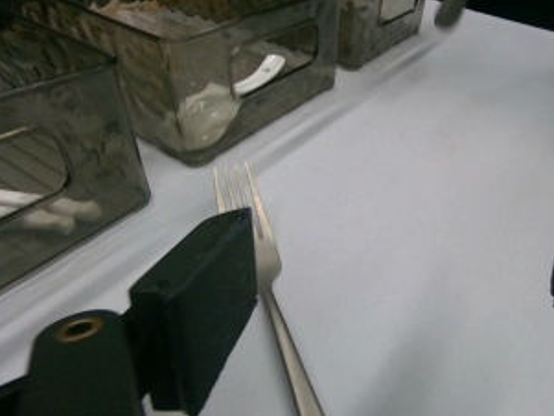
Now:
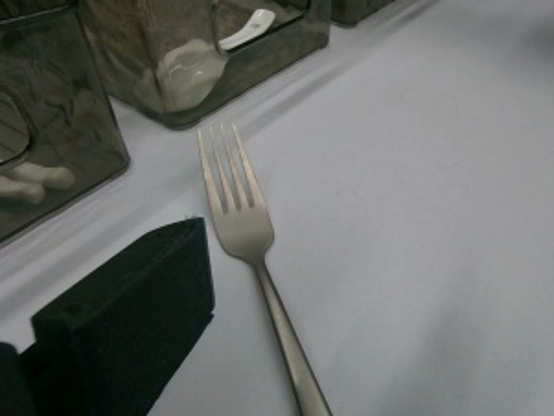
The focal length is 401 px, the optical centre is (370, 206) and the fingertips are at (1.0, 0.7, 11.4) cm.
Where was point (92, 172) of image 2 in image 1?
[117, 205]
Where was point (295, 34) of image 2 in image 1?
[304, 77]
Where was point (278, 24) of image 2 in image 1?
[289, 70]
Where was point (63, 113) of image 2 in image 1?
[95, 154]
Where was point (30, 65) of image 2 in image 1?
[72, 114]
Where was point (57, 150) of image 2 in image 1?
[88, 186]
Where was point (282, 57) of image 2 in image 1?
[291, 99]
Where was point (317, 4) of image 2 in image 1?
[324, 50]
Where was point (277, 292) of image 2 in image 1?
[283, 318]
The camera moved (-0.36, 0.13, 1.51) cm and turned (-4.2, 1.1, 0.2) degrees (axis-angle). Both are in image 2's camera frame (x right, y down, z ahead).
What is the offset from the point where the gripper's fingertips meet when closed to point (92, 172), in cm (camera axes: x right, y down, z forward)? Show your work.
Same point in image 1: (117, 205)
Lens distortion: small, but the parallax is too slight for a reliable depth
Depth: about 17.9 cm
Right of the camera = (x - centre x) * depth / focal length = (92 - 370) * 17.9 / 401 = -12.4 cm
Down from the camera = (y - centre y) * depth / focal length = (172 - 206) * 17.9 / 401 = -1.5 cm
From the fingertips = (right, down, depth) - fingertips = (-12.4, -1.5, 17.9) - (1.0, 0.7, 11.4) = (-13.4, -2.2, 6.5) cm
If I closed now, would that point be between the fingertips? no
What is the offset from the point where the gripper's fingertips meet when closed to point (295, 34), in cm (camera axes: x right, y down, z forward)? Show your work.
Same point in image 1: (304, 77)
Lens distortion: small
Without the rotation = (304, 77) rotated by (4.2, -1.1, -0.2) degrees = (294, 43)
Shift in y = 43 - 34 = 9 px, too small to triangulate
Depth: about 26.5 cm
Right of the camera = (x - centre x) * depth / focal length = (295 - 370) * 26.5 / 401 = -5.0 cm
Down from the camera = (y - centre y) * depth / focal length = (34 - 206) * 26.5 / 401 = -11.4 cm
From the fingertips = (right, down, depth) - fingertips = (-5.0, -11.4, 26.5) - (1.0, 0.7, 11.4) = (-6.0, -12.1, 15.1) cm
If I closed now, would that point be between the fingertips? no
